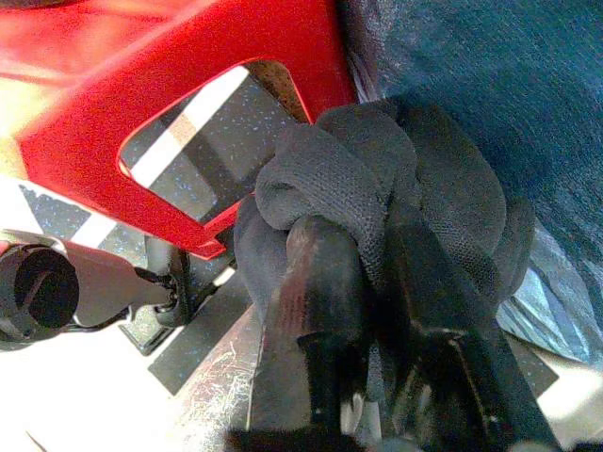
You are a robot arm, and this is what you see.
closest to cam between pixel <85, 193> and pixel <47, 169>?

pixel <47, 169>

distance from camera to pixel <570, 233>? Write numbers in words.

twenty centimetres

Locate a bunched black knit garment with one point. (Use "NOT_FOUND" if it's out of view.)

<377, 180>

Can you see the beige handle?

nope

